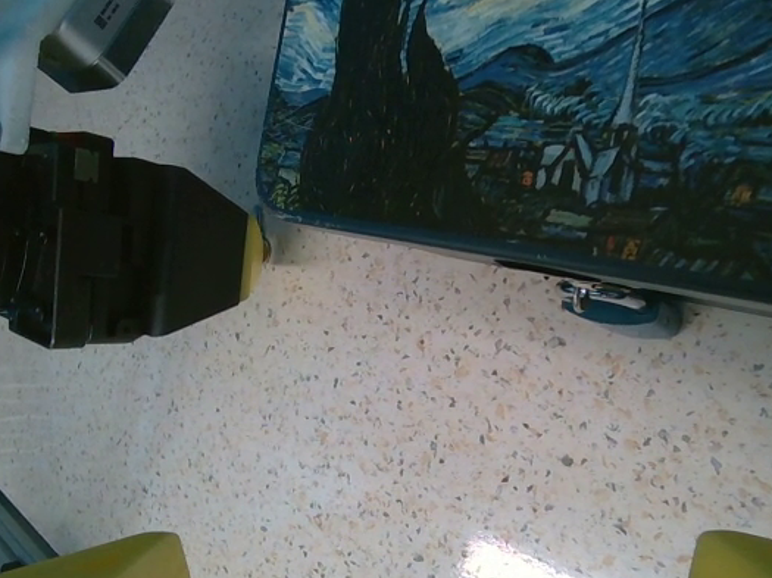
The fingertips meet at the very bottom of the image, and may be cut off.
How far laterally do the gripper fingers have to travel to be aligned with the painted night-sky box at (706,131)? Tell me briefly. Something like 0.041 m right.
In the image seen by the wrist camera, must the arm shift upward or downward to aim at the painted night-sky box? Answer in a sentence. Head up to aim at the painted night-sky box.
